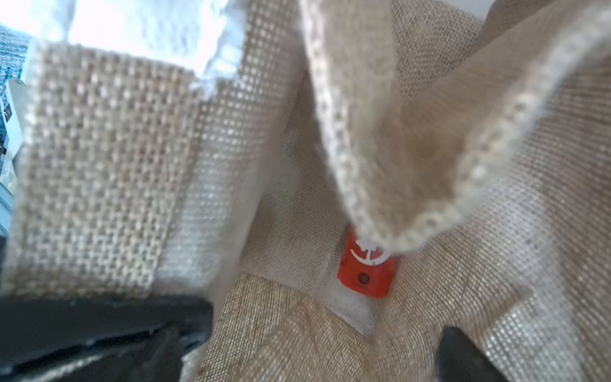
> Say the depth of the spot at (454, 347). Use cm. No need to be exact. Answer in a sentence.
The distance between the lens and the spot at (454, 347) is 9 cm.
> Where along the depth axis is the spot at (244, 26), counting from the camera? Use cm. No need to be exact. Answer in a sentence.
The estimated depth of the spot at (244, 26) from the camera is 7 cm.
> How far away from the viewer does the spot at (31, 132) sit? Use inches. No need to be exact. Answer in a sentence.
The camera is separated from the spot at (31, 132) by 3 in.
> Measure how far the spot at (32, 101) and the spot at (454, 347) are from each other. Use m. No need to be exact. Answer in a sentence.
distance from the spot at (32, 101) to the spot at (454, 347) is roughly 0.10 m
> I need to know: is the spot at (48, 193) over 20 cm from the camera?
no
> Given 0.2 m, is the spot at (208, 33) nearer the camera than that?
yes
